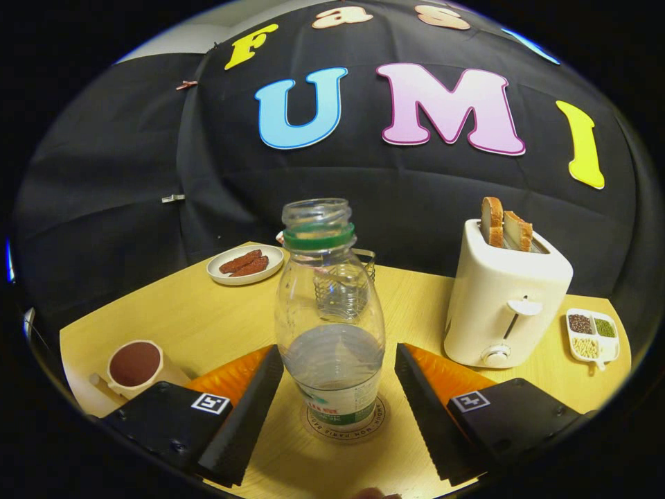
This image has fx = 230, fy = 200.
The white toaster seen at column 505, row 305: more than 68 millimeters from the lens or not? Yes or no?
yes
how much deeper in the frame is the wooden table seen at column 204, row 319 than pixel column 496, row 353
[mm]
About 200 millimeters.
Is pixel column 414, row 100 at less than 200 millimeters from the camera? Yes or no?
no
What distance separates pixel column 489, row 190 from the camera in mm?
Estimated at 409 millimeters.
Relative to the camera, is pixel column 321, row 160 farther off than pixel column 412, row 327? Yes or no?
yes
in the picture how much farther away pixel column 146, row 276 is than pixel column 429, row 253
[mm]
Estimated 263 millimeters.
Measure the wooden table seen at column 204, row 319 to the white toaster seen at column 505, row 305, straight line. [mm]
Looks like 480 millimeters.
